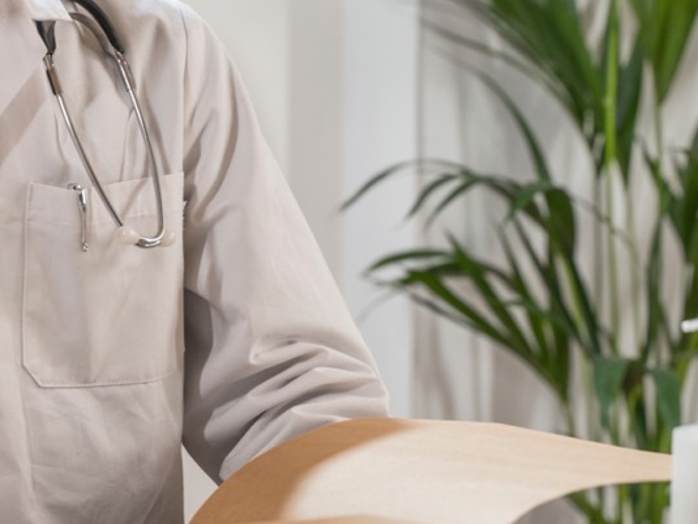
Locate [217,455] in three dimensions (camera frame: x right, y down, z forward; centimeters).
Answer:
(-13, 19, 157)

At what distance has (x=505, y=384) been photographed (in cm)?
287

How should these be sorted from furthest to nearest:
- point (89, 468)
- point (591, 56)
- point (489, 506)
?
point (591, 56) → point (89, 468) → point (489, 506)

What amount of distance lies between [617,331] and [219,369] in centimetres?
123

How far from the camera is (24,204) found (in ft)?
4.75

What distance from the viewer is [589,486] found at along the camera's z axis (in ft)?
3.43

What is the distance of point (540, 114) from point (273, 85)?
464 millimetres

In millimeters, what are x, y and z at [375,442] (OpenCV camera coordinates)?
(20, 137, 1222)

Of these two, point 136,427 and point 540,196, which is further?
point 540,196

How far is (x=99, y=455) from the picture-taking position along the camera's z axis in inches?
58.2

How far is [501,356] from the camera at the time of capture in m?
2.87

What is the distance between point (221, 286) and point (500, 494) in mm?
559

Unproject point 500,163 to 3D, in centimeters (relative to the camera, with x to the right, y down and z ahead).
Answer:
(26, -17, 282)

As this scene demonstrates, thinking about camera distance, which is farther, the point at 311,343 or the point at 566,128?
the point at 566,128

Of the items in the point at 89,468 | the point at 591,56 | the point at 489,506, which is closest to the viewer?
the point at 489,506

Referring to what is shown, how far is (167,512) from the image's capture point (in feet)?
5.06

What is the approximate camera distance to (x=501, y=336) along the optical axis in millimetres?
2588

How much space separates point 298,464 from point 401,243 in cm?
163

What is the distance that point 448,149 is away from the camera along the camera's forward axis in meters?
2.82

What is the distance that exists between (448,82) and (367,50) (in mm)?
153

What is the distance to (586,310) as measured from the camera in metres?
2.58

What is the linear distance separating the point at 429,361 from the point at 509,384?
0.15 meters

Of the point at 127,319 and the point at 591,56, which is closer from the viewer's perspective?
the point at 127,319
